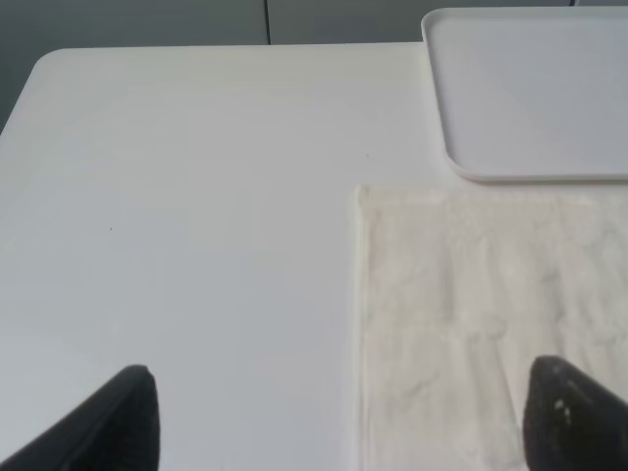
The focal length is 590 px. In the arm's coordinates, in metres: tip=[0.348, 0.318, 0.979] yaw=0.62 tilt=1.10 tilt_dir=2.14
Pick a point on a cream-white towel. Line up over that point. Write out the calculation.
Cream-white towel: at (478, 284)
Spot straight below the gripper: below the image
Offset right in the image ≈ 0.137 m
Offset up in the image ≈ 0.198 m
Image right, in the arm's axes = (cos(yaw), sin(yaw)) = (cos(0.62), sin(0.62)) = (0.814, 0.581)
Image up, in the arm's axes = (-sin(yaw), cos(yaw)) = (-0.581, 0.814)
Move = offset right · image right + offset up · image up = 0.137 · (0.814, 0.581) + 0.198 · (-0.581, 0.814) = (-0.004, 0.241) m
Target = tip + move = (0.348, 0.318) + (-0.004, 0.241) = (0.344, 0.559) m
Distance to move = √((-0.004)² + 0.241²) = 0.241 m
Lined up to begin with (within 0.02 m)? 0.241 ≥ 0.02, so no
